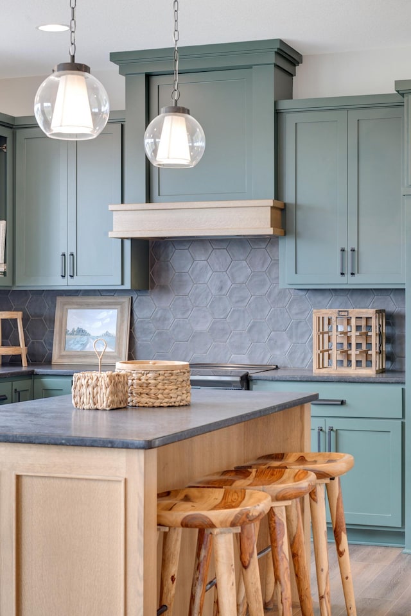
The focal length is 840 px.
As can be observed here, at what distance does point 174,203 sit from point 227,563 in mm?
2840

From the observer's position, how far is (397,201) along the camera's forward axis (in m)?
4.65

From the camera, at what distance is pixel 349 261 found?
473 cm

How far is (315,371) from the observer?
4734 mm

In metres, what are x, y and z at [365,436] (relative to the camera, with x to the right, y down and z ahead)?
(0.84, 0.68, 4.46)

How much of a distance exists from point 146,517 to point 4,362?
3.62m

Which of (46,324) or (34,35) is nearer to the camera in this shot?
(34,35)

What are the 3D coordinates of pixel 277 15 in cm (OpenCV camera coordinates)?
(37, -149, 432)

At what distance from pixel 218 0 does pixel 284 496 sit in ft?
8.34

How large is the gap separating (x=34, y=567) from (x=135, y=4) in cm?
288

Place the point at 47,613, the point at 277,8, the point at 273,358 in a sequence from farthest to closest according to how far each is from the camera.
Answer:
the point at 273,358, the point at 277,8, the point at 47,613

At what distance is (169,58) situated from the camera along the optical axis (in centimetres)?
492

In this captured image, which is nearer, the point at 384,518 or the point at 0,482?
the point at 0,482

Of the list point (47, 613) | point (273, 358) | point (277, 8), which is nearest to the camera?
point (47, 613)

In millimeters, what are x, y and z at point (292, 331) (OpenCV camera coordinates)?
(527, 142, 5113)

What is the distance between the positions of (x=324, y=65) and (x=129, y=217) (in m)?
1.49

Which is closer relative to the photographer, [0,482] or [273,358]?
[0,482]

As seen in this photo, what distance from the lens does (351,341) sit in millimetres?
4727

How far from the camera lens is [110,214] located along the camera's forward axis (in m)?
5.16

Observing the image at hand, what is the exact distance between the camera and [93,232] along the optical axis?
17.1 ft

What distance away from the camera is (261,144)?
189 inches

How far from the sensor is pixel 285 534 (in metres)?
2.72

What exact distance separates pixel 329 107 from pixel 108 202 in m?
1.44
